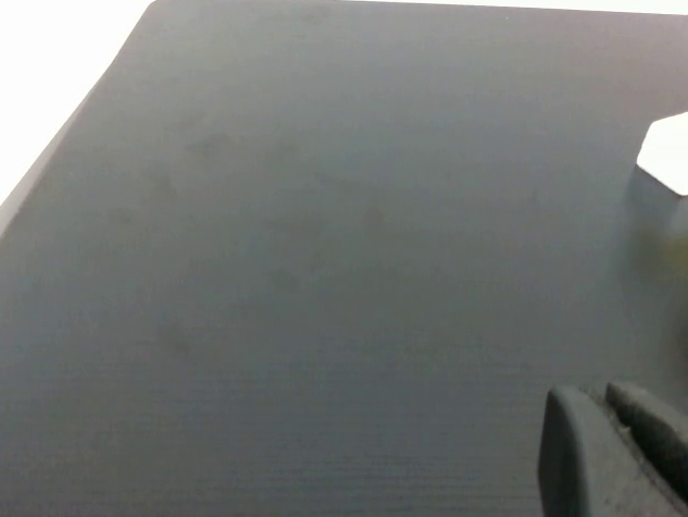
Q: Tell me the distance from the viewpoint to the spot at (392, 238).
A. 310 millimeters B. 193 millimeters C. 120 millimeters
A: A. 310 millimeters
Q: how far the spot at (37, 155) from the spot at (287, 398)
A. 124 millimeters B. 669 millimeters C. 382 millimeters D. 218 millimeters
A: D. 218 millimeters
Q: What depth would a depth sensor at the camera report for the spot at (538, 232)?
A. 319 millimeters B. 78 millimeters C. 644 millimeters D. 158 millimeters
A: A. 319 millimeters
